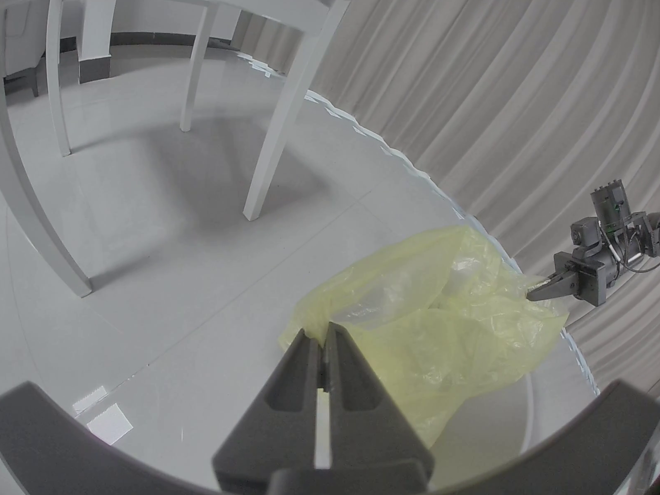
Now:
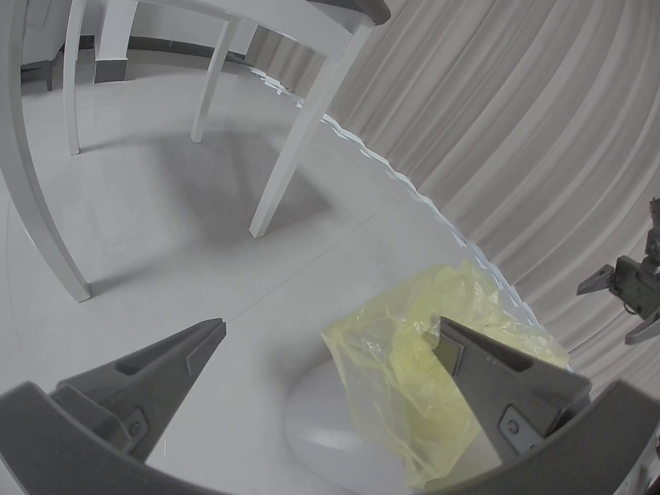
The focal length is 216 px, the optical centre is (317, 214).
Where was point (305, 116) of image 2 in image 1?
[288, 93]
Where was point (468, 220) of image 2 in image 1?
[466, 194]
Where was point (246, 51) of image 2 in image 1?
[231, 37]
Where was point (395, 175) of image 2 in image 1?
[390, 151]
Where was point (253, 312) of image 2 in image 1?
[251, 293]
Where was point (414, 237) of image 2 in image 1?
[411, 212]
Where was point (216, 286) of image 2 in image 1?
[214, 270]
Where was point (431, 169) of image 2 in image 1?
[426, 143]
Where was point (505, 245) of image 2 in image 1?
[504, 218]
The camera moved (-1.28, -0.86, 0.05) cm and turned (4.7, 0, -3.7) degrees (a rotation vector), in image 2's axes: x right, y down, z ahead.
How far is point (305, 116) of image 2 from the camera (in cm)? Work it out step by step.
Same point in image 1: (288, 93)
Lens distortion: too large to triangulate
Depth by eye: about 29.3 cm
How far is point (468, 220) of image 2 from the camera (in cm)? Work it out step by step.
Same point in image 1: (466, 194)
Lens distortion: too large to triangulate
Depth by eye: about 107.5 cm
